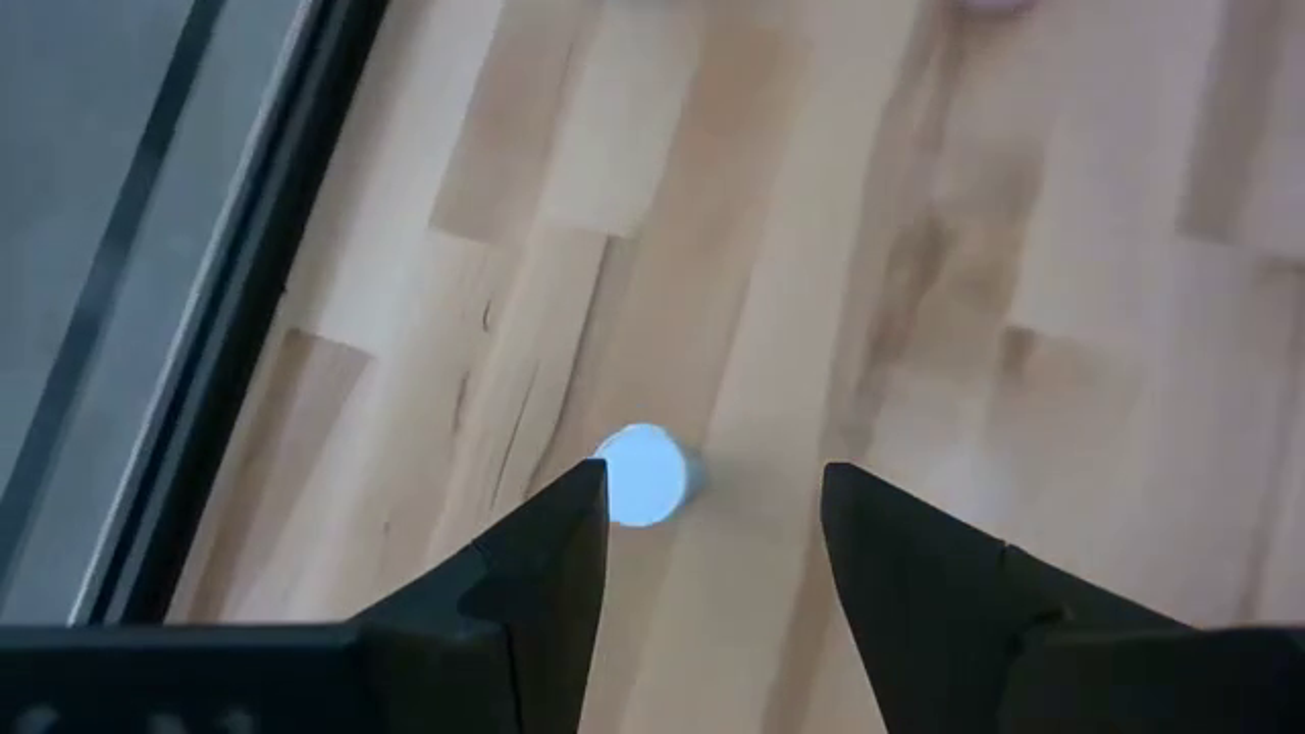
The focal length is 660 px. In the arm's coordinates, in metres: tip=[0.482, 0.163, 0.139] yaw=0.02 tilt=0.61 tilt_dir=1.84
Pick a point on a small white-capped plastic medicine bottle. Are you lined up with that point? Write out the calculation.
Small white-capped plastic medicine bottle: pixel (647, 474)
Where the gripper would land if it went straight down: (751, 513)
Offset right in the picture ≈ -0.024 m
Offset up in the picture ≈ 0.008 m
Picture right, in the arm's axes = (cos(yaw), sin(yaw)) = (cos(0.02), sin(0.02)) = (1.000, 0.020)
Picture up, in the arm's axes = (-sin(yaw), cos(yaw)) = (-0.020, 1.000)
Move = offset right × picture right + offset up × picture up = -0.024 × (1.000, 0.020) + 0.008 × (-0.020, 1.000) = (-0.024, 0.008) m
Goal = tip + move = (0.482, 0.163) + (-0.024, 0.008) = (0.458, 0.171) m
Distance to move = √((-0.024)² + 0.008²) = 0.025 m
Lined up (within 0.02 m)? 0.025 ≥ 0.02, so no
